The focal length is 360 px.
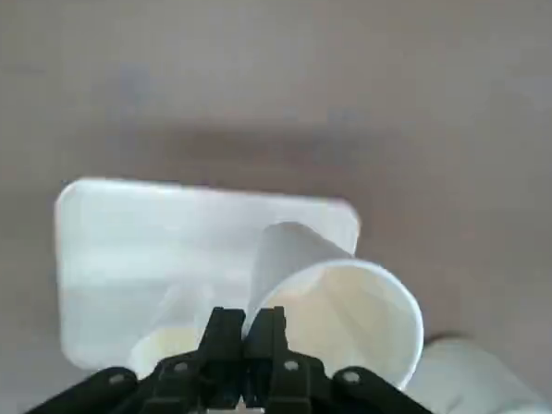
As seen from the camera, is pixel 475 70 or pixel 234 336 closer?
pixel 234 336

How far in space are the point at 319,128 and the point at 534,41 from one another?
0.767ft

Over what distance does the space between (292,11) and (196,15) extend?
0.086 meters

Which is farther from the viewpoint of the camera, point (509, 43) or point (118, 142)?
point (509, 43)

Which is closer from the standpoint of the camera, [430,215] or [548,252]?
[430,215]

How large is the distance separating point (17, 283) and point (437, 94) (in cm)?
47.2

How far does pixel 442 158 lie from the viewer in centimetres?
38.6

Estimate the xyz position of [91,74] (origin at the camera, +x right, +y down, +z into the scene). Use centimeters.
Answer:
(-16.5, -11.8, 31.6)

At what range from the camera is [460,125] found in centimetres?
37.8

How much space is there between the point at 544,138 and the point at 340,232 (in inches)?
9.75

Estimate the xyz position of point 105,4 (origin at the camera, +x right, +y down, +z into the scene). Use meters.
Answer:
(-0.144, -0.172, 0.302)

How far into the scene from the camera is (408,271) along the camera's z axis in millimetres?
421

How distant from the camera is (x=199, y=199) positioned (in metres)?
0.358

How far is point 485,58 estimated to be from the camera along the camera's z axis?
1.186 feet

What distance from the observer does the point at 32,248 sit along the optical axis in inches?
13.87

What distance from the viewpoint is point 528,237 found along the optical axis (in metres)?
0.431

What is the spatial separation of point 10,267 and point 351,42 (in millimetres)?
404

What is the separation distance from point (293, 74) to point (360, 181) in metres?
0.129

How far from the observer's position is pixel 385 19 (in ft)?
1.108

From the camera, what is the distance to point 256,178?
0.364 metres

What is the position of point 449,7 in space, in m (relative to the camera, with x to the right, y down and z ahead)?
(0.165, -0.189, 0.342)

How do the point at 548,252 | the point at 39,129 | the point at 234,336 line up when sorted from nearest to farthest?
1. the point at 234,336
2. the point at 39,129
3. the point at 548,252

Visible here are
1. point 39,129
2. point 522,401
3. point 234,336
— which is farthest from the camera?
point 522,401
